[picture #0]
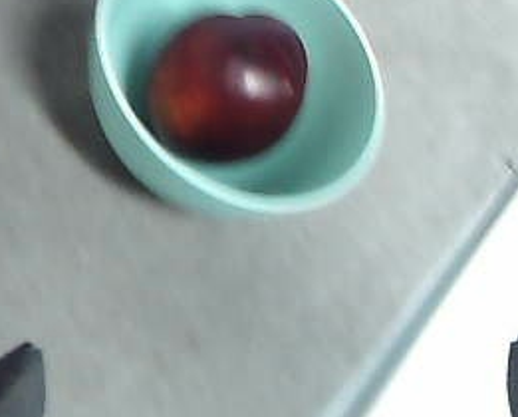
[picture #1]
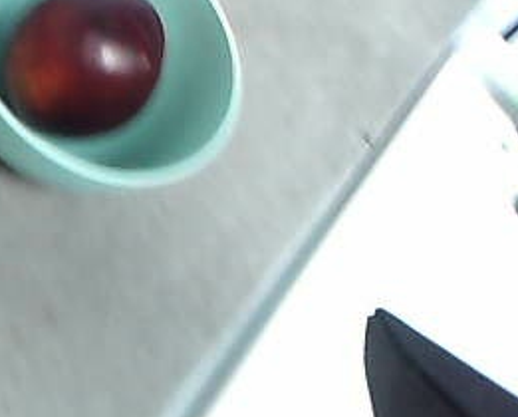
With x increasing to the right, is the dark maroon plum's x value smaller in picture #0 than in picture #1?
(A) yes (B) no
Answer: B
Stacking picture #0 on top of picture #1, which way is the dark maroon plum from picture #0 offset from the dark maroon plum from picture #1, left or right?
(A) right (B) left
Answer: A
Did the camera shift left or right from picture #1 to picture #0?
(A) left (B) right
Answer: A
